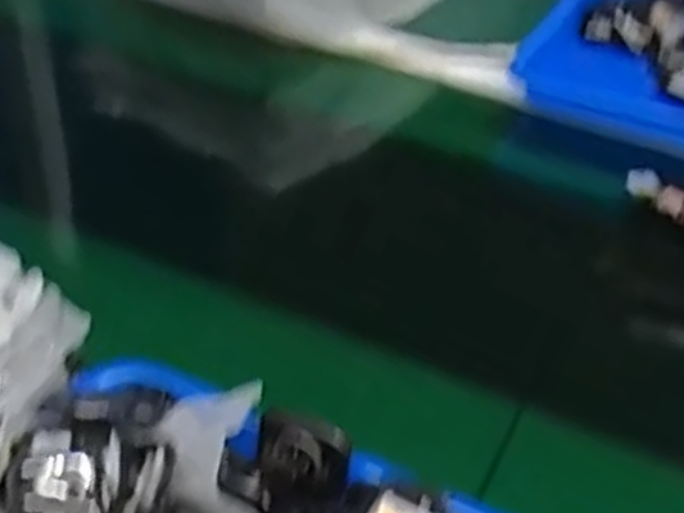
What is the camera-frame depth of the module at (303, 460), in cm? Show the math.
Opposite edges: (256, 453), (350, 453)
True span across the view ≈ 4.2 cm
Span in the image = 350 - 256 = 94 px
Focal length ≈ 930 px
Depth = focal length * true span / span in the image = 930 * 4.2 / 94 = 41.6 cm
